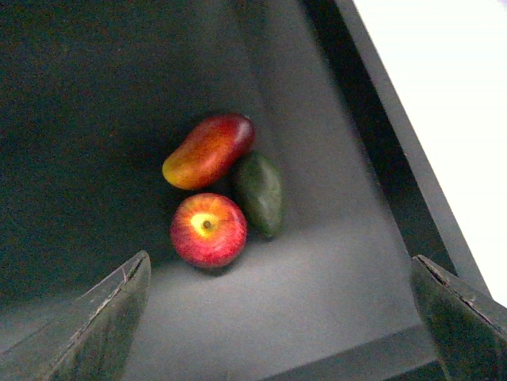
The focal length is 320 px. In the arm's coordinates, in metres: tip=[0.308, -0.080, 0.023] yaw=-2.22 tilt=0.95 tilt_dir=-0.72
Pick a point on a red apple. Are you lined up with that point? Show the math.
Red apple: pixel (208, 226)
Going straight down, the gripper lands at: (232, 313)
Gap right in the picture ≈ -0.029 m
Gap up in the picture ≈ 0.070 m
Picture right, in the arm's axes = (cos(yaw), sin(yaw)) = (cos(-2.22), sin(-2.22)) = (-0.605, -0.797)
Picture up, in the arm's axes = (-sin(yaw), cos(yaw)) = (0.797, -0.605)
Move = gap right · picture right + gap up · picture up = -0.029 · (-0.605, -0.797) + 0.070 · (0.797, -0.605) = (0.073, -0.019) m
Goal = tip + move = (0.308, -0.080) + (0.073, -0.019) = (0.381, -0.099) m
Distance to move = √(0.073² + (-0.019)²) = 0.075 m
Lined up (within 0.02 m)? 0.075 ≥ 0.02, so no
